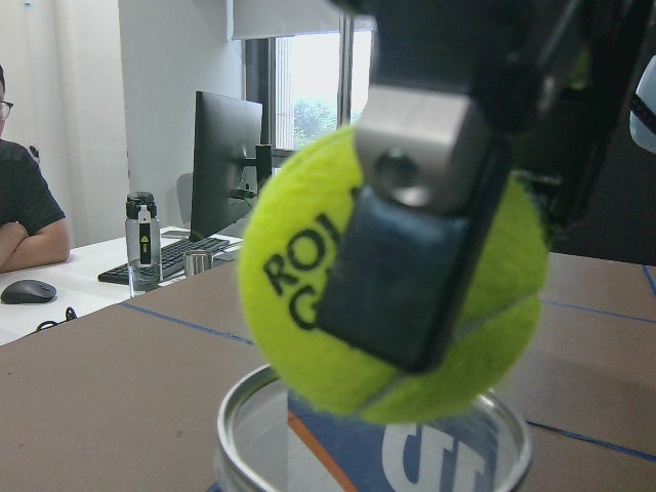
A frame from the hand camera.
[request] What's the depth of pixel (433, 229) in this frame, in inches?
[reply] ~2.8 inches
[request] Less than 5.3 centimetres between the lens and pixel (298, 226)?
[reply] Nope
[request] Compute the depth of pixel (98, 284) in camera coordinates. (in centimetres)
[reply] ~112.9 centimetres
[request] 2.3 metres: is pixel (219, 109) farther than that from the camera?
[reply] Nope
